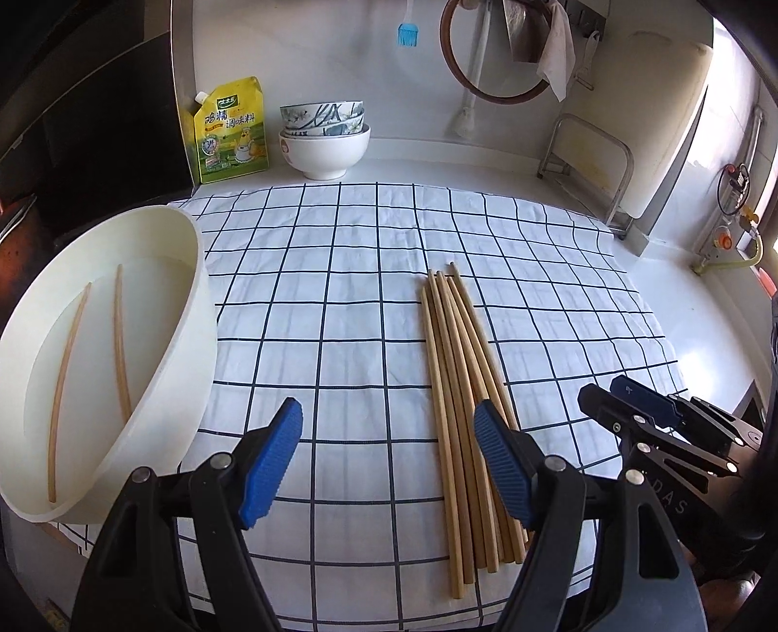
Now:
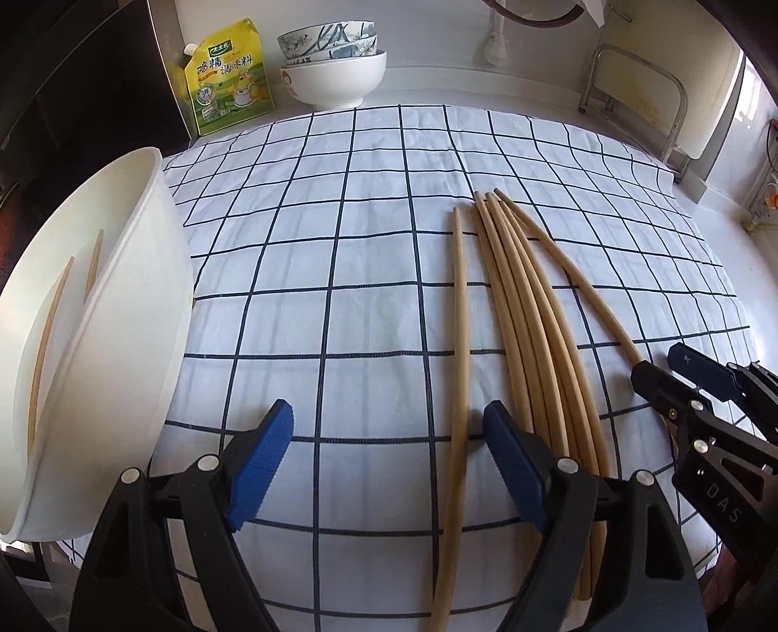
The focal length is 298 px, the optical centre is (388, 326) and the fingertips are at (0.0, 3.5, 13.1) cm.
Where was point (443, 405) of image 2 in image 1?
[398, 421]
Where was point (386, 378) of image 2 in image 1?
[359, 403]
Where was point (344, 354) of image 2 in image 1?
[332, 386]
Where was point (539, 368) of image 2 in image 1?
[463, 399]
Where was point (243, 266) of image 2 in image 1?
[255, 319]
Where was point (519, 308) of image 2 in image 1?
[451, 358]
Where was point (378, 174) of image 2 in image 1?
[356, 250]
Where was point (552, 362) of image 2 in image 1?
[473, 396]
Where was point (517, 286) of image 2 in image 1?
[451, 342]
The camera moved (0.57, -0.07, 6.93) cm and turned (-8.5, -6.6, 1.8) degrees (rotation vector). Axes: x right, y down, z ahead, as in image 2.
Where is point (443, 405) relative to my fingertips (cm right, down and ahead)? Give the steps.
Same point in image 1: (398, 421)
Lens distortion: too large to triangulate
Estimated depth: about 12.1 cm
Right of the camera = (x - centre x) * depth / focal length = (443 - 388) * 12.1 / 298 = 2.2 cm
Down from the camera = (y - centre y) * depth / focal length = (405 - 326) * 12.1 / 298 = 3.2 cm
From the fingertips = (right, down, depth) - fingertips = (2.2, 3.2, 12.1) - (0.0, 3.5, 13.1) = (2.2, -0.3, -1.0) cm
If I closed now, would that point be between the fingertips? maybe
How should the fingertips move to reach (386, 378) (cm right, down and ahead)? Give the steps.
Same point in image 1: (359, 403)
Lens distortion: too large to triangulate
Estimated depth: about 12.8 cm
Right of the camera = (x - centre x) * depth / focal length = (386 - 388) * 12.8 / 298 = -0.1 cm
Down from the camera = (y - centre y) * depth / focal length = (378 - 326) * 12.8 / 298 = 2.2 cm
From the fingertips = (right, down, depth) - fingertips = (-0.1, 2.2, 12.8) - (0.0, 3.5, 13.1) = (-0.1, -1.3, -0.3) cm
If I closed now, would that point be between the fingertips? maybe
